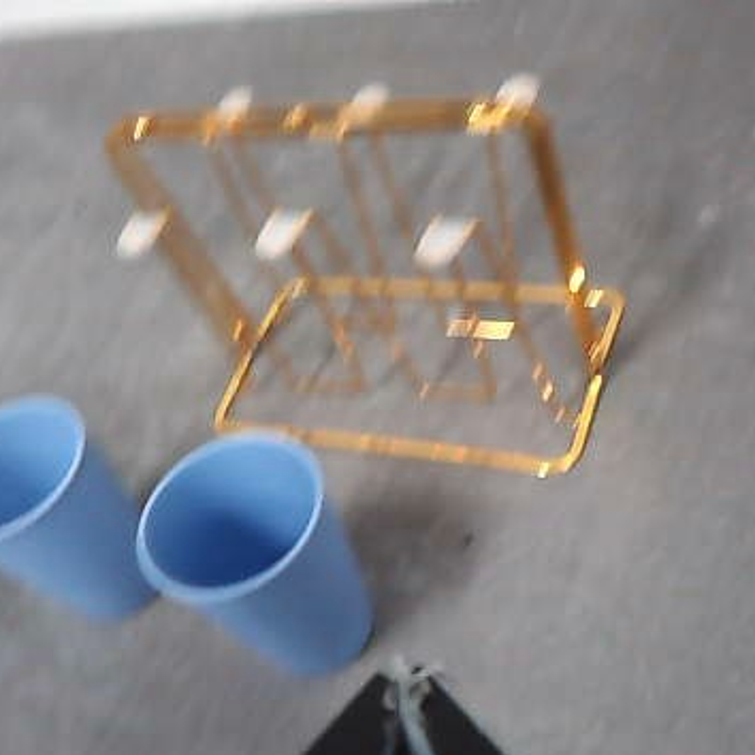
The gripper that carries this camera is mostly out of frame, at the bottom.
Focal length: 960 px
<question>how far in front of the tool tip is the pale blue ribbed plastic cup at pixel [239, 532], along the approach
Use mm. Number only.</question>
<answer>321</answer>
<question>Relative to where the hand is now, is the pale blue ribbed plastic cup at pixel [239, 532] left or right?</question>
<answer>left</answer>
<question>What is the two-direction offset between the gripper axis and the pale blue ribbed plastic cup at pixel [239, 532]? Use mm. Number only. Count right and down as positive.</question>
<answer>-83, 105</answer>
